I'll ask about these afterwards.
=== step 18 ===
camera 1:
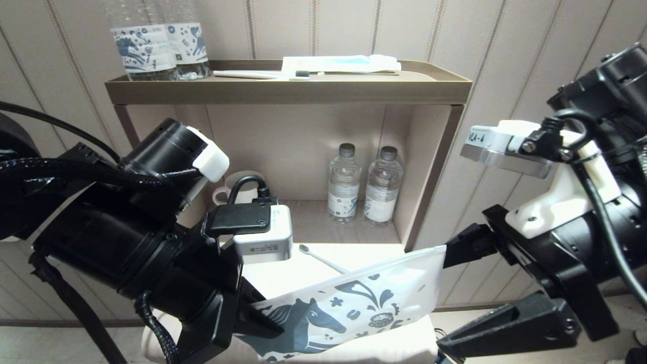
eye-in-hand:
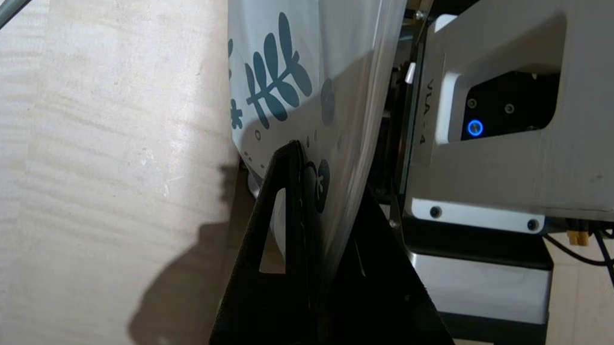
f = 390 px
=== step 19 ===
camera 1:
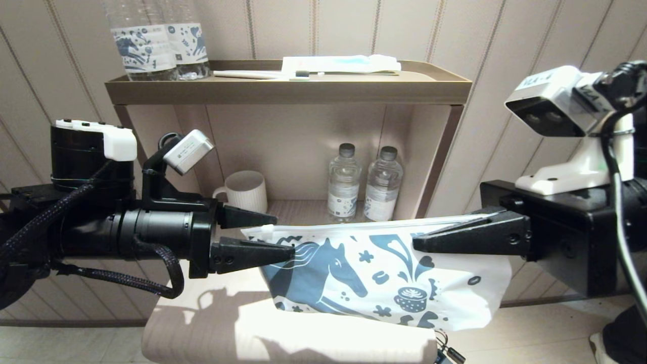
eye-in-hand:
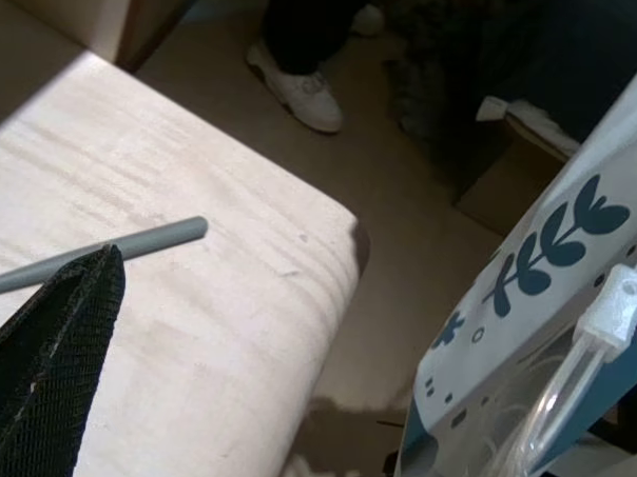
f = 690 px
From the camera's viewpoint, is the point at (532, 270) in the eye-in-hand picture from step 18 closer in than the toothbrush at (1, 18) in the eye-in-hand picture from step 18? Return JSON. {"answer": false}
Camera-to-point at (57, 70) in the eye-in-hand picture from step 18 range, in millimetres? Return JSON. {"answer_mm": 238}
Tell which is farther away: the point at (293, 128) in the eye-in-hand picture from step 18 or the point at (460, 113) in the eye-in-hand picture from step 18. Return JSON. {"answer": "point at (460, 113) in the eye-in-hand picture from step 18"}
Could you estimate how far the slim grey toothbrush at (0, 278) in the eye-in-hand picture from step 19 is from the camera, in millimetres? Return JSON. {"answer_mm": 304}
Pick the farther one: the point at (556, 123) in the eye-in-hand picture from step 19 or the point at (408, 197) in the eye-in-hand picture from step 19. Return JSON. {"answer": "point at (408, 197) in the eye-in-hand picture from step 19"}
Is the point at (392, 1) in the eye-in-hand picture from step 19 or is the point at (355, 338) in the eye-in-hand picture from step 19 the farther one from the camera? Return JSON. {"answer": "point at (392, 1) in the eye-in-hand picture from step 19"}
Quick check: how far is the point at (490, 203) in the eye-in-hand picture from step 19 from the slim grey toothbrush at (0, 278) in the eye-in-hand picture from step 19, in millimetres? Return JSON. {"answer_mm": 1451}
